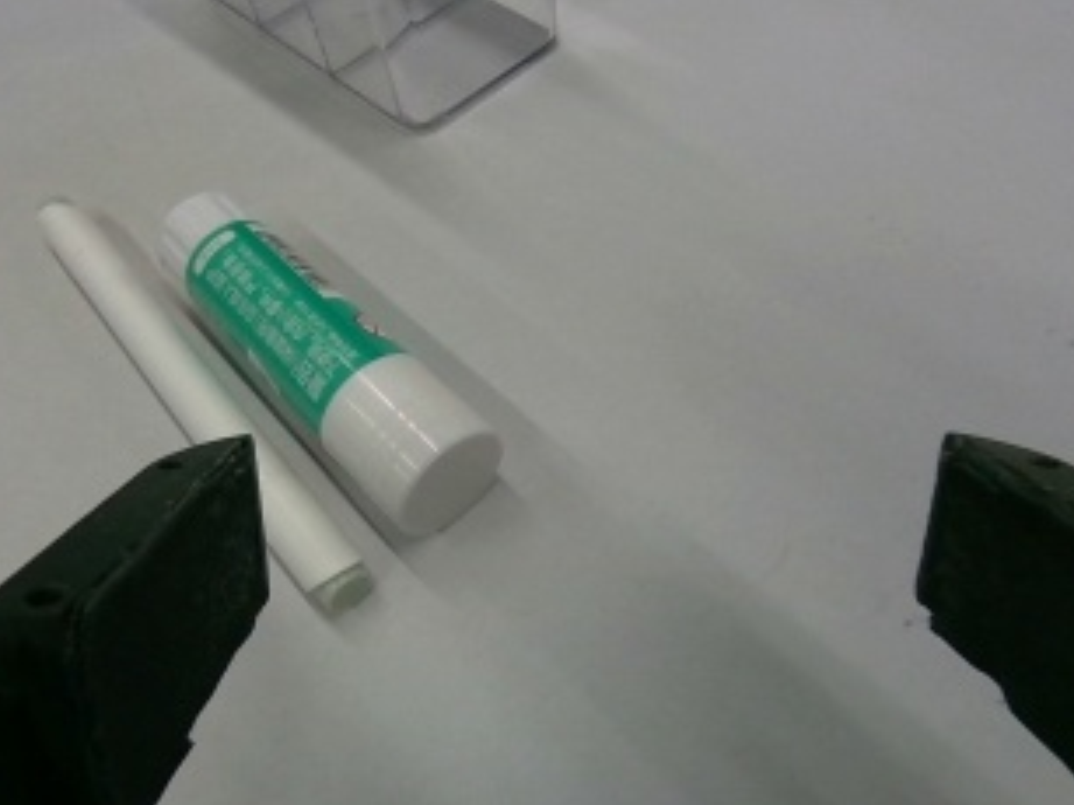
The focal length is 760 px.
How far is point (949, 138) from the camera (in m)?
0.20
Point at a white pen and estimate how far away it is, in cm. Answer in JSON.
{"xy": [309, 547], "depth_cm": 14.3}
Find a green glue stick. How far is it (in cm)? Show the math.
Location: (404, 435)
Endpoints: (280, 400), (362, 318)
Size in the image = √((362 - 280)² + (400 - 318)²) = 116 px
Real size ≈ 2.3 cm
Depth = focal length × real size / size in the image = 760 × 2.3 / 116 = 15.1 cm
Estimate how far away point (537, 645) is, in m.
0.14
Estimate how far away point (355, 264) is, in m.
0.19
